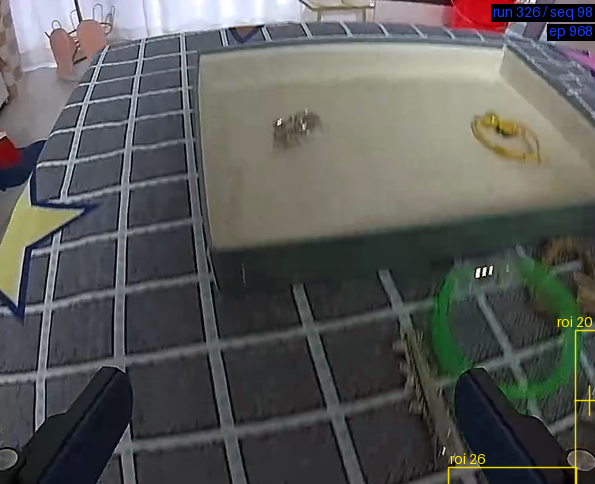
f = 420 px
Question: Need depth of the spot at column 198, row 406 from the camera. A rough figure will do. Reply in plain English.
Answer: The spot at column 198, row 406 lies at roughly 16 cm from the camera.

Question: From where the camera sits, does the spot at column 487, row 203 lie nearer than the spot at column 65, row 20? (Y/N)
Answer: Y

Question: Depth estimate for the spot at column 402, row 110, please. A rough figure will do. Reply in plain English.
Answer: The z-distance from the camera to the spot at column 402, row 110 is 30 cm.

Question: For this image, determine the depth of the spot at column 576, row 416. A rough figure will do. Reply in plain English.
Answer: The depth of the spot at column 576, row 416 is 15 cm.

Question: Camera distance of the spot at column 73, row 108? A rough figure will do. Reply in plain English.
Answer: From where the picture was taken, the spot at column 73, row 108 is about 30 cm away.

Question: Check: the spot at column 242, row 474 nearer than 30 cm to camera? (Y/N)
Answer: Y

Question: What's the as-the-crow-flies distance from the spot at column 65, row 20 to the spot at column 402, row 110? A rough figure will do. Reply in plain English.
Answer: The spot at column 402, row 110 lies at a distance from the spot at column 65, row 20 of about 183 cm.

